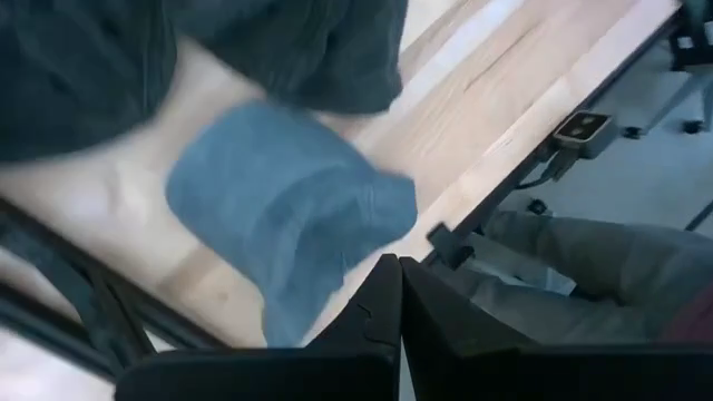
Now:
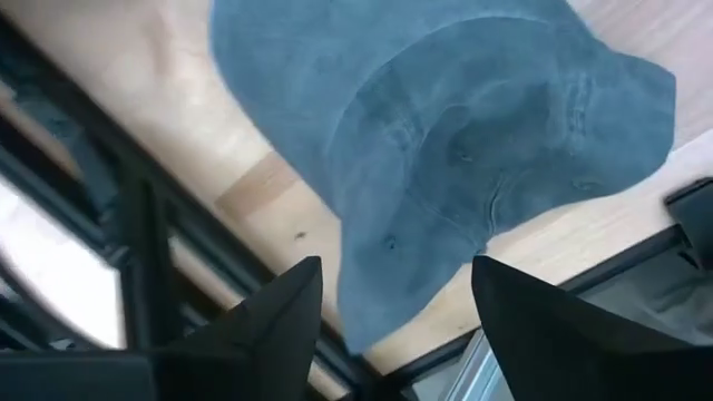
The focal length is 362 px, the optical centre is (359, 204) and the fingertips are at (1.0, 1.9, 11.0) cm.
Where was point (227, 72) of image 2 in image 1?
[177, 206]
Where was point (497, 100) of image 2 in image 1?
[332, 205]
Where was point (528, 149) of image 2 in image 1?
[352, 225]
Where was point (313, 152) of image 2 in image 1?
[236, 243]
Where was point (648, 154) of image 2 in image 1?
[407, 219]
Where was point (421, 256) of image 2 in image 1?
[309, 291]
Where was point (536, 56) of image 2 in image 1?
[348, 182]
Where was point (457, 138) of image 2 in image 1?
[316, 227]
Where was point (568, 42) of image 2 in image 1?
[361, 173]
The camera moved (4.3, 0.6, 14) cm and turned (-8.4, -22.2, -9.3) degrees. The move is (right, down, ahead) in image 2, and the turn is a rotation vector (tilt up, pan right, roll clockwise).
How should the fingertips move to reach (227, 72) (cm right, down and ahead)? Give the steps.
Match in image 1: (177, 206)
Lens distortion: small
Corrected for the turn = (177, 206) rotated by (8.4, 22.2, 9.3) degrees = (335, 139)
Shift in x = 335 - 227 = 108 px
Pixels from centre = 335 - 359 = -24 px
Depth = (focal length · move right - pixels from centre · move ahead) / shift = (362 · 4.3 - (-24) · 14) / 108 = (1556.6 - (-336)) / 108 = 1892.6 / 108 = 17.5 cm
Right of the camera = (x - centre x) · depth / focal length = (227 - 359) · 17.5 / 362 = -6.4 cm
Down from the camera = (y - centre y) · depth / focal length = (72 - 204) · 17.5 / 362 = -6.4 cm
Offset = (right, down, depth) - fingertips = (-6.4, -6.4, 17.5) - (1.0, 1.9, 11.0) = (-7.4, -8.3, 6.5) cm
Between the fingers? no
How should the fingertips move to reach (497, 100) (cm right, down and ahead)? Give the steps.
Match in image 1: (332, 205)
Lens distortion: small
Corrected for the turn = (332, 205) rotated by (8.4, 22.2, 9.3) degrees = (481, 157)
Shift in y = 157 - 100 = 57 px
Pixels from centre = 157 - 204 = -47 px
Depth = (focal length · move down - pixels from centre · move ahead) / shift = (362 · 0.6 - (-47) · 14) / 57 = (217.2 - (-658)) / 57 = 875.2 / 57 = 15.4 cm
Right of the camera = (x - centre x) · depth / focal length = (497 - 359) · 15.4 / 362 = 5.9 cm
Down from the camera = (y - centre y) · depth / focal length = (100 - 204) · 15.4 / 362 = -4.4 cm
Offset = (right, down, depth) - fingertips = (5.9, -4.4, 15.4) - (1.0, 1.9, 11.0) = (4.9, -6.3, 4.4) cm
Between the fingers? no
